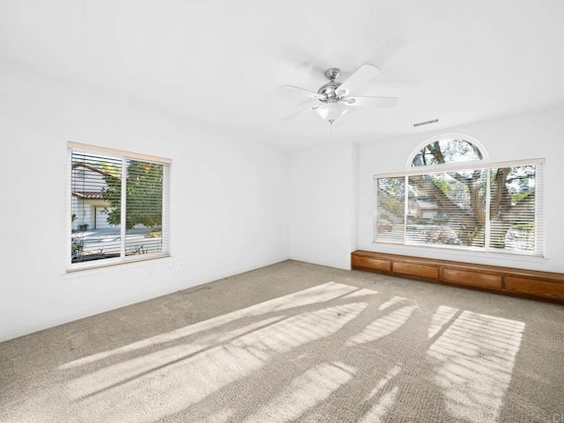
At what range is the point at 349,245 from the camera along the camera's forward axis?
5.11 m

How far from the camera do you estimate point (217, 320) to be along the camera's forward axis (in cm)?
282

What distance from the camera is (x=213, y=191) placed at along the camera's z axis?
422 centimetres

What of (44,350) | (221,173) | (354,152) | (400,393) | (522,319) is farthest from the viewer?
(354,152)

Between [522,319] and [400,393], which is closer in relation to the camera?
[400,393]

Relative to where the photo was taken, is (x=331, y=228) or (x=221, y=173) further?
(x=331, y=228)

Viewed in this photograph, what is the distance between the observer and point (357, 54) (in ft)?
7.40

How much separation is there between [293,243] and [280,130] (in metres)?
2.70

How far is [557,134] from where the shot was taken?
141 inches

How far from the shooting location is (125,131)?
3150 mm

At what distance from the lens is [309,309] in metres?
3.15

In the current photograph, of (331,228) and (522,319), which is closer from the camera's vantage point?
(522,319)

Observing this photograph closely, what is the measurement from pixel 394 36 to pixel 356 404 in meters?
2.71

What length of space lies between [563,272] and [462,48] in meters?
3.49

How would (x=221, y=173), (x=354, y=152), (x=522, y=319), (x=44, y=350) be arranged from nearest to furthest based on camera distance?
(x=44, y=350) → (x=522, y=319) → (x=221, y=173) → (x=354, y=152)

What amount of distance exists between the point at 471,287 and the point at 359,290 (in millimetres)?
1702

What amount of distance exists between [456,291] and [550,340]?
4.67ft

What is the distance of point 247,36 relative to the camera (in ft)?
6.60

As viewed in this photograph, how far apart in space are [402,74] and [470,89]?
99cm

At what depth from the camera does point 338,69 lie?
2460 mm

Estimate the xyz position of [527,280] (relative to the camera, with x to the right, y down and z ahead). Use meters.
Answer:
(3.31, 0.93, 3.48)

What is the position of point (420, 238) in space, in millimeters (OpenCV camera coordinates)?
(2575, 505, 4758)

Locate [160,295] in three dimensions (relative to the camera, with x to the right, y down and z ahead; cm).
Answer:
(-172, 118, 350)
